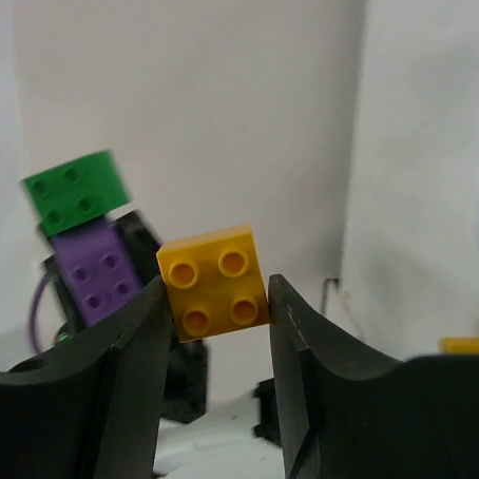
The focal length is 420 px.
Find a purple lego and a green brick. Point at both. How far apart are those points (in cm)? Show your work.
Purple lego: at (97, 268), depth ≈ 23.2 cm
Green brick: at (78, 191), depth ≈ 22.7 cm
Offset in the image plane ≈ 4.3 cm
Depth offset = 23.2 - 22.7 = 0.5 cm
Straight-line distance = sqrt(offset in the image plane^2 + depth offset^2) = sqrt(4.3^2 + 0.5^2) = 4.3 cm
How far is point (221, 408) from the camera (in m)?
0.53
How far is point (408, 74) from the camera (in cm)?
43.6
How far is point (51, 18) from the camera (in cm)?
64.3
